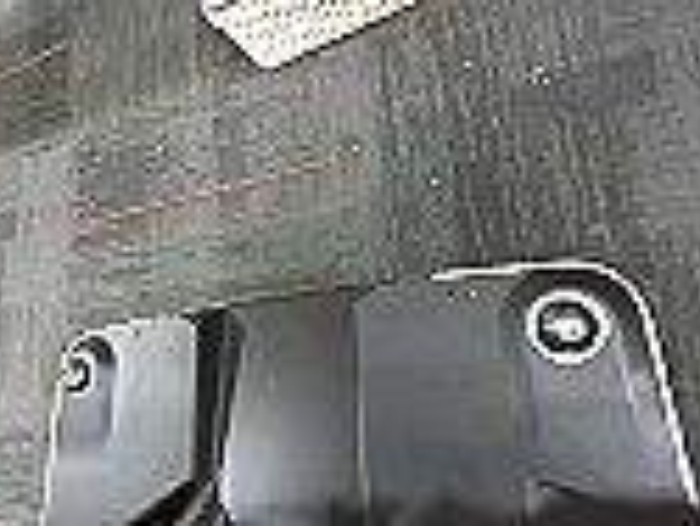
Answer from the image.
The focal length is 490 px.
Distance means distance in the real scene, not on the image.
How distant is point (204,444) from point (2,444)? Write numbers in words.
Eighty-one centimetres
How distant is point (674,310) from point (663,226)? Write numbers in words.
Ten centimetres
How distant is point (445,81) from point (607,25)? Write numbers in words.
Twenty-one centimetres
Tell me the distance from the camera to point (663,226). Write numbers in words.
Sixty-three centimetres
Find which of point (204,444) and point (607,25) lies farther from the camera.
Point (607,25)
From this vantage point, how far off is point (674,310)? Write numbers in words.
Sixty-two centimetres
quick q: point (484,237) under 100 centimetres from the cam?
Yes
